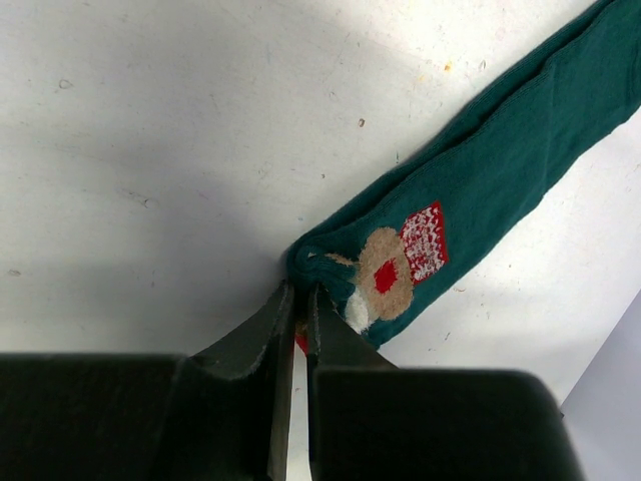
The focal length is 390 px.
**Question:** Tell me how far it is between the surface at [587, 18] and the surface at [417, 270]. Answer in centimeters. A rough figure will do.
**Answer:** 14 cm

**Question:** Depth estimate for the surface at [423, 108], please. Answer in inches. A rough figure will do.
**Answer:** 6 in

